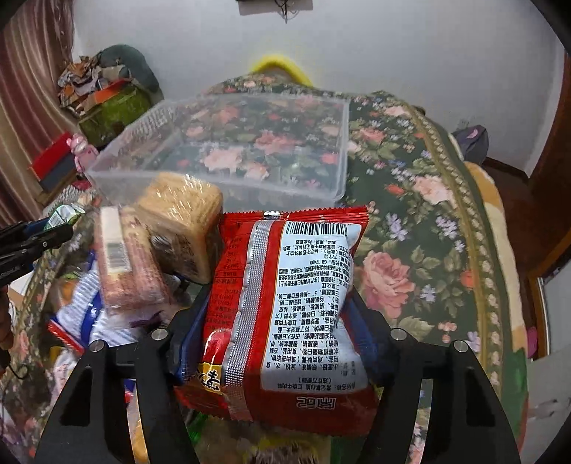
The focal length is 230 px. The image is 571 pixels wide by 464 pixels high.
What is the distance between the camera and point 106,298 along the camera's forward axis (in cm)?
9.5

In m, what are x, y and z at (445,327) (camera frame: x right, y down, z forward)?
(0.127, 0.074, 0.136)

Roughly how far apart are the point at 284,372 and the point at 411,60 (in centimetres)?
149.9

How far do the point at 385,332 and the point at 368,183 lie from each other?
195mm

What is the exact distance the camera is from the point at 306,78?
44.84 inches

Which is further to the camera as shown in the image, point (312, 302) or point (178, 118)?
point (178, 118)

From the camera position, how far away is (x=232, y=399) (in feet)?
0.237

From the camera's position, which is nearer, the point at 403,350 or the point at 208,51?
the point at 403,350

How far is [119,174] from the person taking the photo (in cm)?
16.0

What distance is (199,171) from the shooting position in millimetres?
260

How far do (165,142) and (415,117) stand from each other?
45.8 cm

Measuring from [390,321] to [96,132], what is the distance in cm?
184.6

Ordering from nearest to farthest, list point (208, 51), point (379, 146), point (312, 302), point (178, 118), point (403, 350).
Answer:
point (403, 350), point (312, 302), point (178, 118), point (379, 146), point (208, 51)

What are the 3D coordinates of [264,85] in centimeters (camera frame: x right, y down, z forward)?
(-5.3, -38.3, 51.0)

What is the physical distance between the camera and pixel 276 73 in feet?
3.723

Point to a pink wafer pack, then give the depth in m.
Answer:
(132, 270), 0.114 m

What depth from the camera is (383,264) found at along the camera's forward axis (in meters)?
0.178

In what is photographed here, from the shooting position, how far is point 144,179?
0.514 ft
